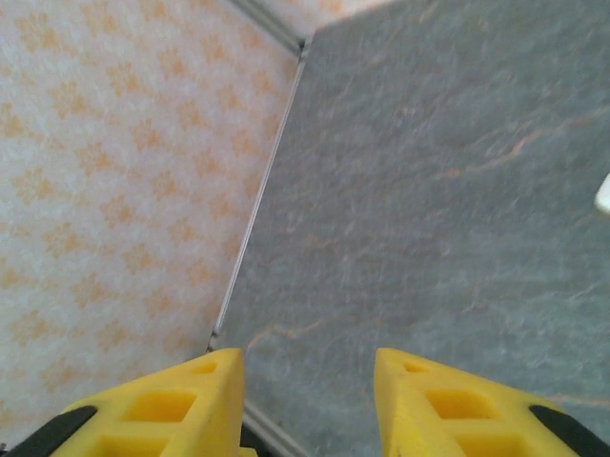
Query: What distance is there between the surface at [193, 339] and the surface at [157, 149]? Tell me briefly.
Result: Looks like 0.386 meters.
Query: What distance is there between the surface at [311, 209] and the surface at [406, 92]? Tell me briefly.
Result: Looks like 0.233 meters.
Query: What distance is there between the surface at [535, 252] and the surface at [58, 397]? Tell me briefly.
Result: Looks like 0.733 meters.
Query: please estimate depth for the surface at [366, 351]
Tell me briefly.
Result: Looks like 0.475 meters.
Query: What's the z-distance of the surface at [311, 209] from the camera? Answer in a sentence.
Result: The camera is 0.623 meters from the surface at [311, 209].
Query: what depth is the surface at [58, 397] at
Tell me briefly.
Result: About 0.612 meters from the camera.
